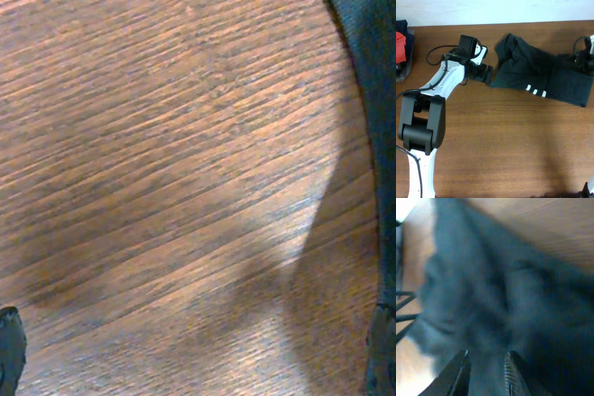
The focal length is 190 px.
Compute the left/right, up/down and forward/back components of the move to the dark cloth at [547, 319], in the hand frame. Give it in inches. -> 1.5 in to the right, 0.1 in up, 1.2 in forward.
